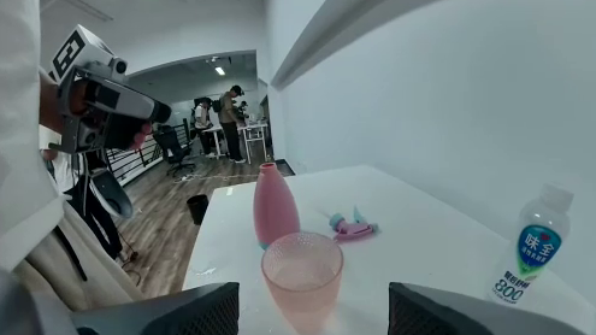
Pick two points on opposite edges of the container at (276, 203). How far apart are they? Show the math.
Real size ≈ 7.0 cm
Edge pixels: (253, 207), (294, 199)
Apparent size = sqrt((294 - 253)^2 + (207 - 199)^2) = 42 px
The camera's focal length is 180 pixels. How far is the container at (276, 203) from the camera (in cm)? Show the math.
Distance = focal length * real size / apparent size = 180 * 7.0 / 42 = 30.0 cm
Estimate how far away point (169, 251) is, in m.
1.37
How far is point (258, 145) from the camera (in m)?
4.29
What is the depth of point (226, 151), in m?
4.25
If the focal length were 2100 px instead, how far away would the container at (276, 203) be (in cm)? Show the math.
Distance = focal length * real size / apparent size = 2100 * 7.0 / 42 = 350.0 cm
